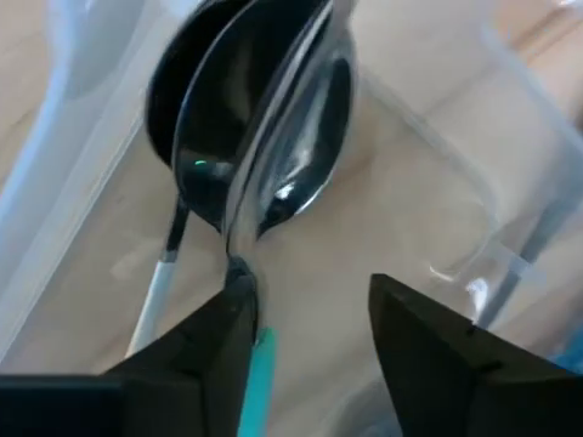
(1) Could you work out the distance between pixel (401, 152) and pixel (380, 240) (millimeters)? Just the number.
Solution: 30
(2) What depth would a depth sensor at the camera report for pixel (401, 152) (millimeters)? Just the number.
Solution: 121
(3) Need depth of pixel (40, 253) from the camera. Answer in millimeters. Just the number.
Solution: 110
(4) Which of these two is further from the camera: pixel (224, 278), pixel (228, 389)?
Solution: pixel (224, 278)
(5) What's the camera depth reading for pixel (380, 240) (millimeters)? Just the number.
Solution: 133
(6) Could you tell me how far apart pixel (224, 278) and pixel (228, 389) really are (millimeters)? Just the number.
Solution: 55
(7) Pixel (469, 22) and pixel (170, 256): distance (millimeters)? Just the number.
Solution: 109
